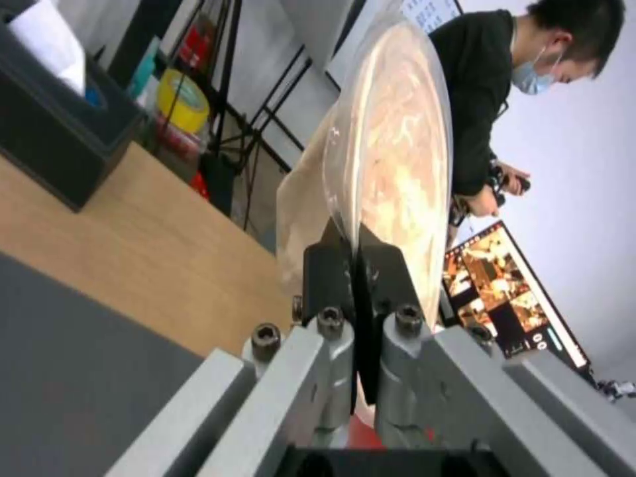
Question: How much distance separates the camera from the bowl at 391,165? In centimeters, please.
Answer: Maybe 18.0 centimeters.

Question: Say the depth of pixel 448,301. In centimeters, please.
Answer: Roughly 165.2 centimeters from the viewpoint.

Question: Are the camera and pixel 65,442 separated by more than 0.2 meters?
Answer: yes

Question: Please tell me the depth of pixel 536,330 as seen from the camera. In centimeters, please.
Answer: Around 133.5 centimeters.

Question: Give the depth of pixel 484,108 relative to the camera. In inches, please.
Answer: Around 38.0 inches.

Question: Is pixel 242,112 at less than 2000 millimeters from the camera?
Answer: no

